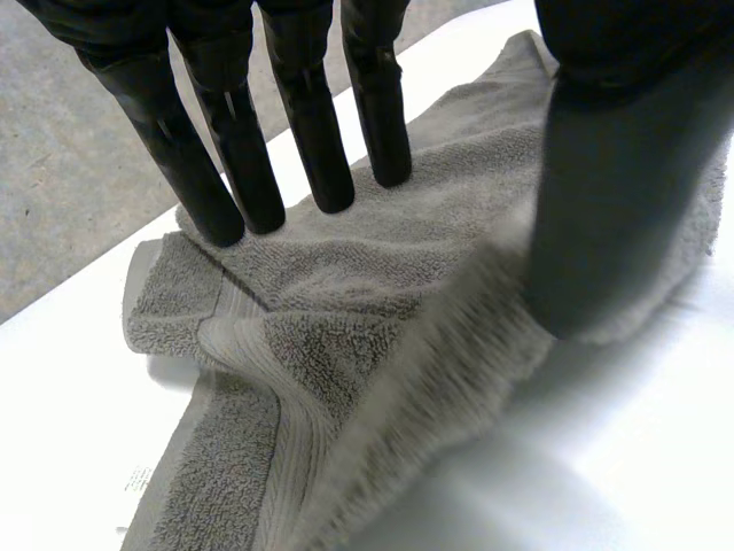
The spot at pixel 16,216 appears at a camera distance of 579 mm.
Seen from the camera, the spot at pixel 34,193 lies at a depth of 584 mm.
The z-distance from the camera to the spot at pixel 1,137 is 553 mm.
The image puts the spot at pixel 421,78 at a depth of 706 mm.
The image puts the spot at pixel 427,31 at a depth of 897 mm.
The spot at pixel 20,133 lies at roughly 562 mm from the camera.
The depth of the spot at pixel 111,124 is 617 mm.
